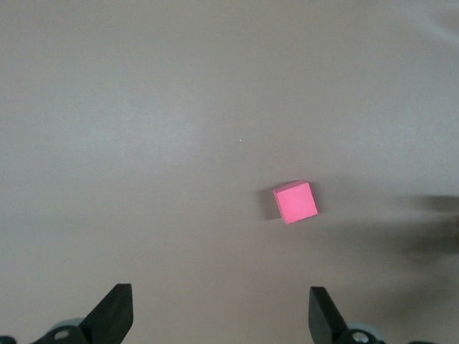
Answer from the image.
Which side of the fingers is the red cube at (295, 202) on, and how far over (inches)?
Right 4.2 inches
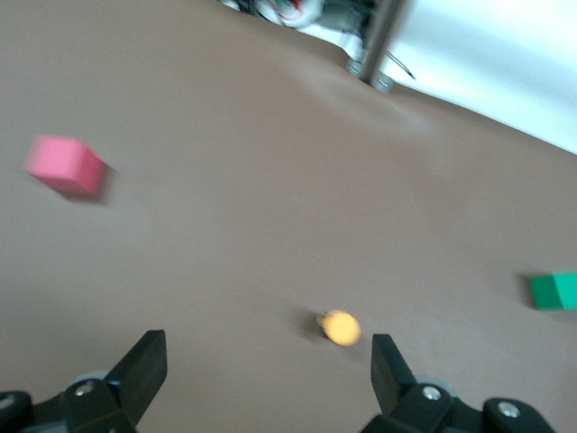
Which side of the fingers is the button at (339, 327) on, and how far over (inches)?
Right 2.6 inches
